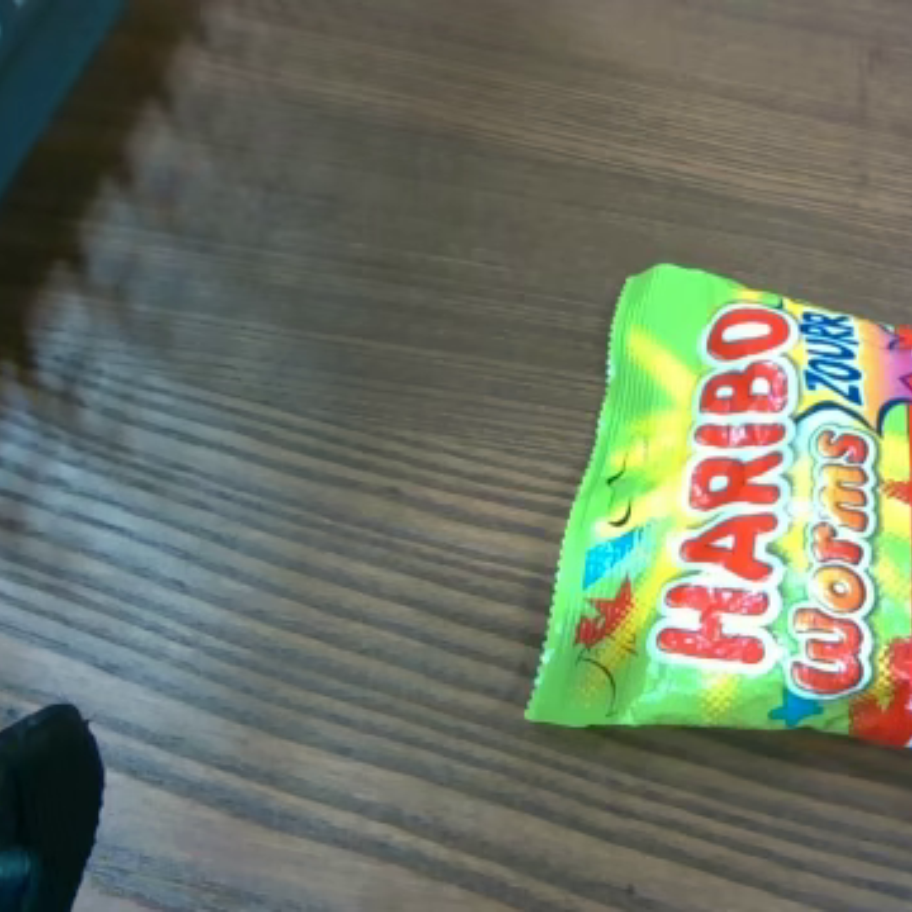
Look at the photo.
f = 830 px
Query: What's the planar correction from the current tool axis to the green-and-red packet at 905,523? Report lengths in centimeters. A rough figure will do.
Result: You'd move 9 centimeters right and 2 centimeters down.
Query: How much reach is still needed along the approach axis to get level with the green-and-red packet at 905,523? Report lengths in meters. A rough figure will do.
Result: The green-and-red packet at 905,523: 0.09 meters.
